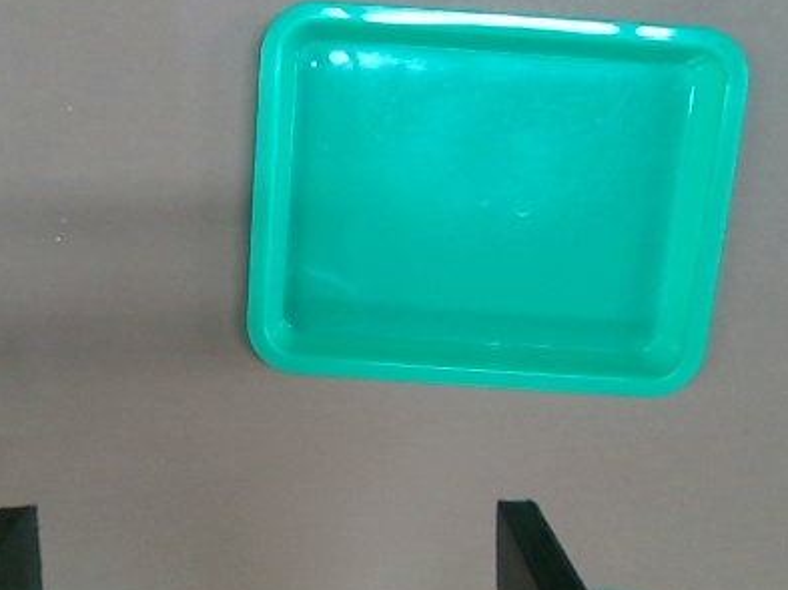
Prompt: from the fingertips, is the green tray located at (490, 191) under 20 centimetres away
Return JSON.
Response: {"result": false}

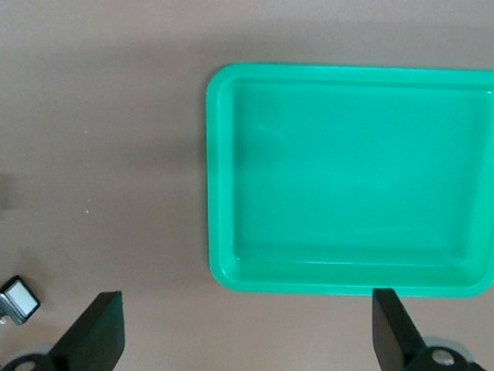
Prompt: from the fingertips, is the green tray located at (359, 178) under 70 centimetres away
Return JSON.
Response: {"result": true}

